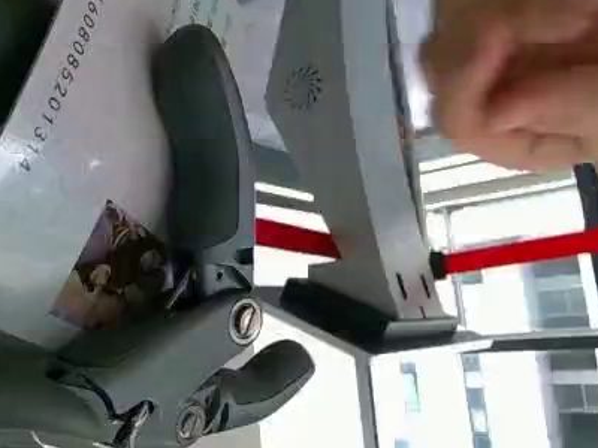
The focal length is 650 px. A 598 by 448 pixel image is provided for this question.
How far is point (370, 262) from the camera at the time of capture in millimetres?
1172

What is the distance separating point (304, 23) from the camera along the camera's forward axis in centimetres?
129.0

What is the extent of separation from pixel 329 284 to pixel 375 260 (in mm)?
101

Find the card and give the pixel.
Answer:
[76,165]

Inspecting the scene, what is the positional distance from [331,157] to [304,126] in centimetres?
9.2

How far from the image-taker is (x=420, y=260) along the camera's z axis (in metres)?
1.325

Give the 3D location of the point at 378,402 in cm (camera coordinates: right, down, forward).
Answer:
(40.8, 94.9, 360.4)

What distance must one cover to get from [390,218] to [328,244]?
0.131 m

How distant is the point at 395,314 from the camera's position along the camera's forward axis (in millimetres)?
1149

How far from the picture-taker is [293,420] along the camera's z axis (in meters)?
3.188

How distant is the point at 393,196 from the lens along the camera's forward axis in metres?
1.297

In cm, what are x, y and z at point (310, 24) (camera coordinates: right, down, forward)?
(1.9, -39.6, 128.1)

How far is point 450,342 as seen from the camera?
1245mm

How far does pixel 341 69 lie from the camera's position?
1.233 metres

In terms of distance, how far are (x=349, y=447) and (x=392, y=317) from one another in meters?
2.532
